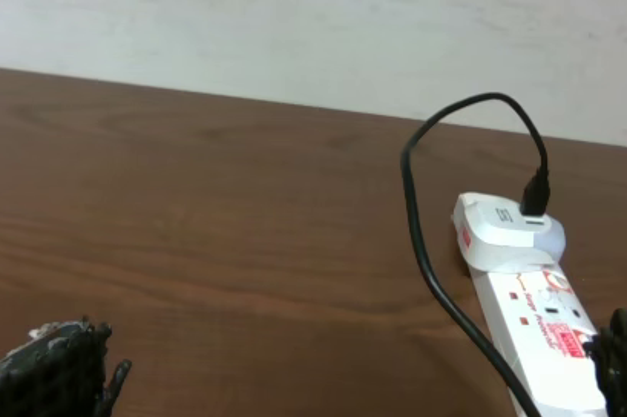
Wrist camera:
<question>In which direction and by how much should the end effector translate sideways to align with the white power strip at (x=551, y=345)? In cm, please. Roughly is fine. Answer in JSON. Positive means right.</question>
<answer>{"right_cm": 13}</answer>
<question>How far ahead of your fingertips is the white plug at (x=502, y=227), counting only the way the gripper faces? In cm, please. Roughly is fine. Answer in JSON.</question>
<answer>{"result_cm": 23}</answer>
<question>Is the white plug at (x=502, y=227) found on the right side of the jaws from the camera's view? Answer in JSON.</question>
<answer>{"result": true}</answer>
